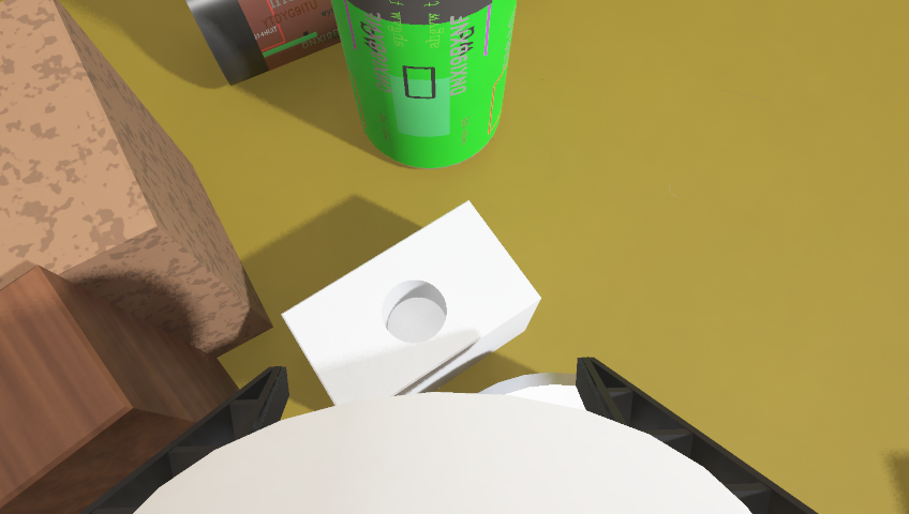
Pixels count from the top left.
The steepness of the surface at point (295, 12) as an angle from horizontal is 61°.
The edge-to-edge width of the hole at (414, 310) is 1.8 cm.
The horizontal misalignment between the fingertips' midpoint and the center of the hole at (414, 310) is 2.2 cm.
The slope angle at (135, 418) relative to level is 90°.
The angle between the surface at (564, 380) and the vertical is 47°.
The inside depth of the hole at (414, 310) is 1.8 cm.
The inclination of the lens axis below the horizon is 70°.
